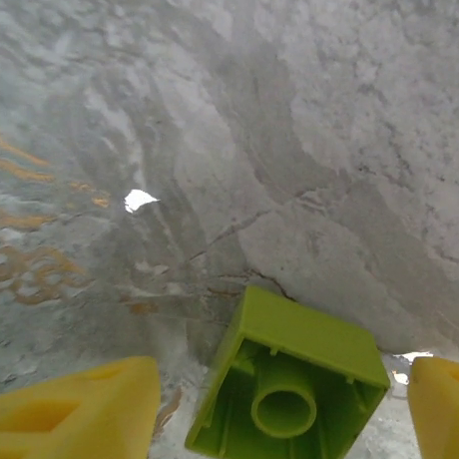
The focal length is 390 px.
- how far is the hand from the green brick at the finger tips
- 0.6 inches.
